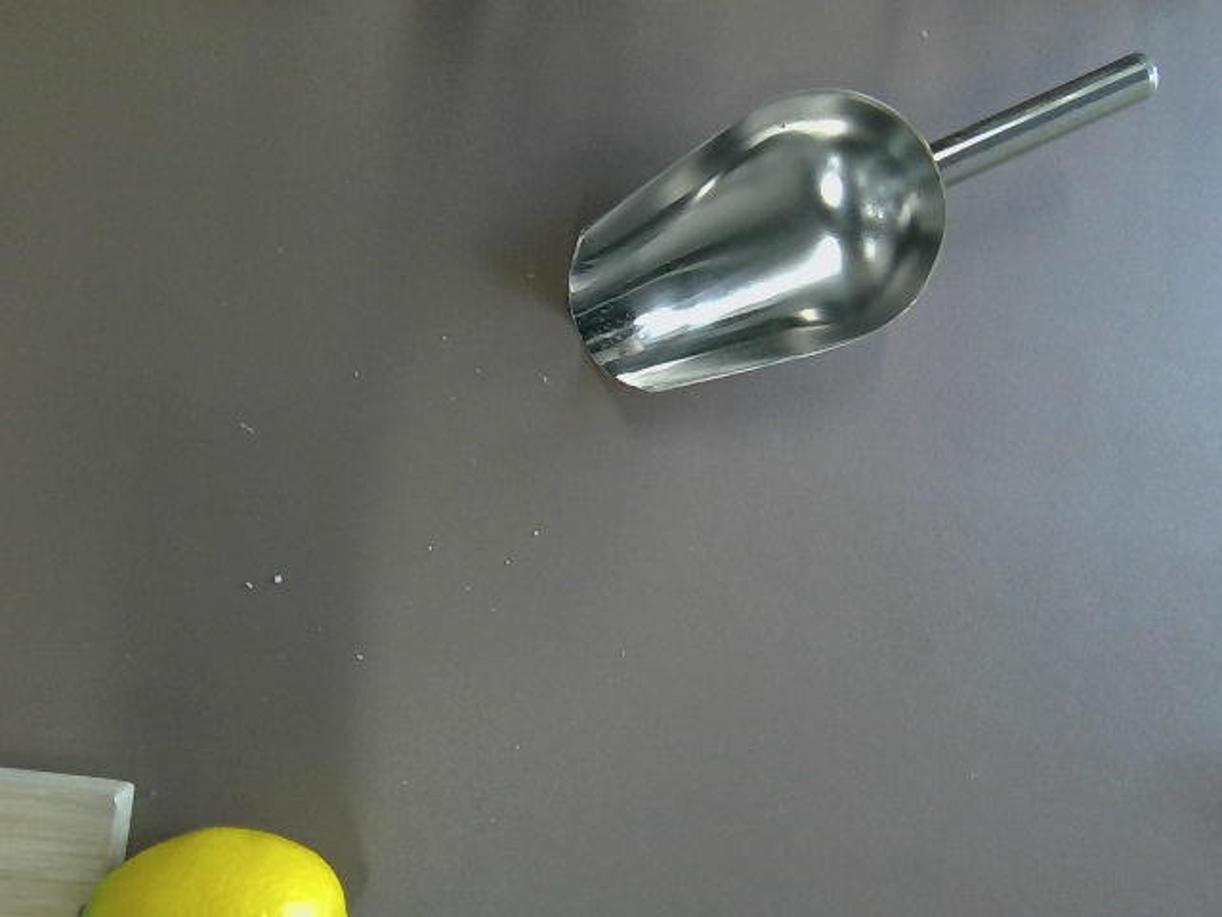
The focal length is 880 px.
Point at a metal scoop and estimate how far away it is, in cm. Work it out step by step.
Pixel: (791, 234)
Edges: (796, 94), (921, 284)
Apparent span = √((921 - 796)² + (284 - 94)²) = 227 px
Physical span ≈ 8.8 cm
Depth = focal length × physical span / apparent span = 880 × 8.8 / 227 = 34.1 cm
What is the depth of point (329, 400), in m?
0.353
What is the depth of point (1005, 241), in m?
0.394
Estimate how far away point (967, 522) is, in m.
0.391
